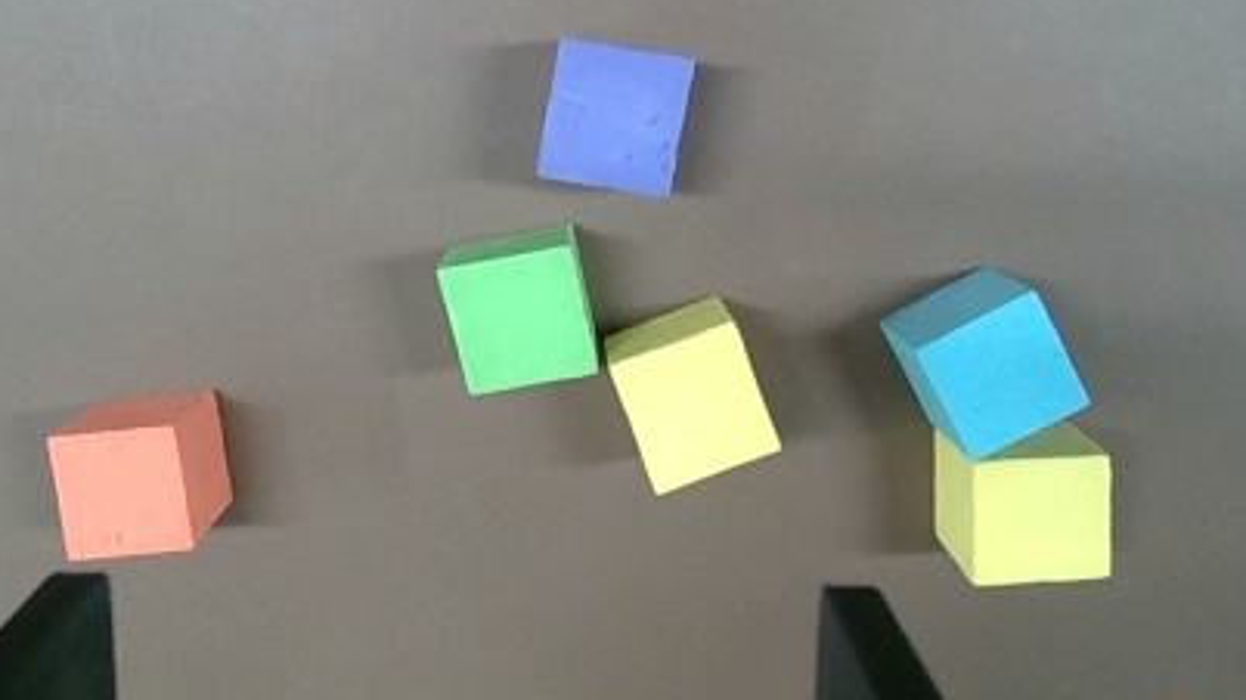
the light blue block at x=984, y=357 broader than 34 millimetres
1) No
2) Yes

2)

How wide is the yellow block at x=680, y=367 where the fingers would close on it?
1) 23 millimetres
2) 58 millimetres
3) 37 millimetres
4) 15 millimetres

2)

Tell me how far into the scene the yellow block at x=680, y=367 sits, measured from the camera.
1) 1165 millimetres
2) 533 millimetres
3) 2545 millimetres
4) 244 millimetres

2)

Give me the direct distance from the yellow block at x=680, y=367 to the enclosed block at x=137, y=472.
1) 73 millimetres
2) 134 millimetres
3) 249 millimetres
4) 39 millimetres

3)

